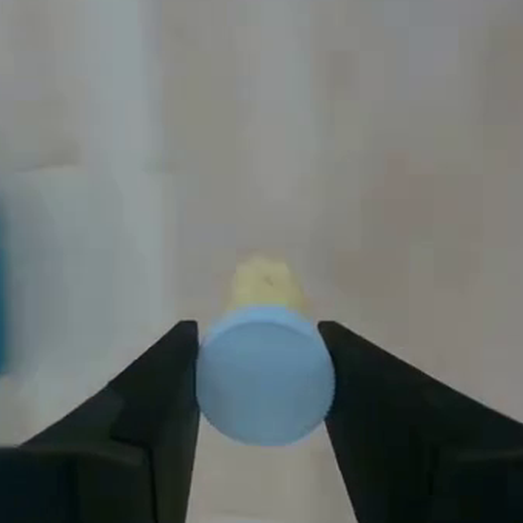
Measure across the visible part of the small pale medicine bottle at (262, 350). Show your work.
Actual size: about 2.2 cm
Edges: (199, 350), (327, 350)
Apparent size = 327 - 199 = 128 px
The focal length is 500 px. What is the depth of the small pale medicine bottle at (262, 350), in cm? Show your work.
Distance = focal length * actual size / apparent size = 500 * 2.2 / 128 = 8.6 cm
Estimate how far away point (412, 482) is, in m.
0.07
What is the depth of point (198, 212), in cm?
24.0
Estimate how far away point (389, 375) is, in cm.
7.8
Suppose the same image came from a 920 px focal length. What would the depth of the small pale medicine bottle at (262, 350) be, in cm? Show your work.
Distance = focal length * actual size / apparent size = 920 * 2.2 / 128 = 15.8 cm
